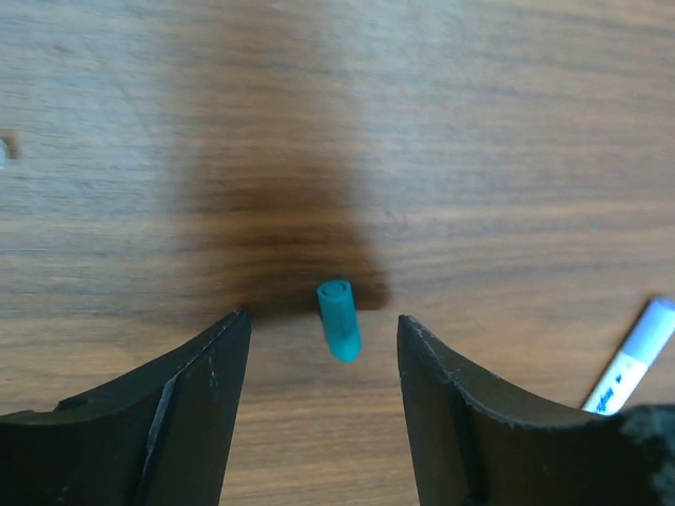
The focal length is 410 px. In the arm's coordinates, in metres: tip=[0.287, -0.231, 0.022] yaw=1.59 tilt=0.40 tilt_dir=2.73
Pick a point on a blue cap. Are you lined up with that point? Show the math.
Blue cap: pixel (335, 297)
Going straight down, the gripper lands at: (320, 320)
Error right in the image ≈ 0.005 m
Error up in the image ≈ 0.010 m
Image right, in the arm's axes = (cos(yaw), sin(yaw)) = (cos(1.59), sin(1.59)) = (-0.019, 1.000)
Image up, in the arm's axes = (-sin(yaw), cos(yaw)) = (-1.000, -0.019)
Move = error right × image right + error up × image up = 0.005 × (-0.019, 1.000) + 0.010 × (-1.000, -0.019) = (-0.010, 0.005) m
Goal = tip + move = (0.287, -0.231) + (-0.010, 0.005) = (0.277, -0.226) m
Length of the move = √((-0.010)² + 0.005²) = 0.011 m
Lined up (within 0.02 m)? 0.011 < 0.02, so yes
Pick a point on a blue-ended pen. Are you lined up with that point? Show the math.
Blue-ended pen: pixel (652, 331)
Going straight down, the gripper lands at: (320, 320)
Error right in the image ≈ 0.156 m
Error up in the image ≈ -0.026 m
Image right, in the arm's axes = (cos(yaw), sin(yaw)) = (cos(1.59), sin(1.59)) = (-0.019, 1.000)
Image up, in the arm's axes = (-sin(yaw), cos(yaw)) = (-1.000, -0.019)
Move = error right × image right + error up × image up = 0.156 × (-0.019, 1.000) + (-0.026) × (-1.000, -0.019) = (0.023, 0.156) m
Goal = tip + move = (0.287, -0.231) + (0.023, 0.156) = (0.310, -0.075) m
Length of the move = √(0.023² + 0.156²) = 0.158 m
Lined up (within 0.02 m)? 0.158 ≥ 0.02, so no
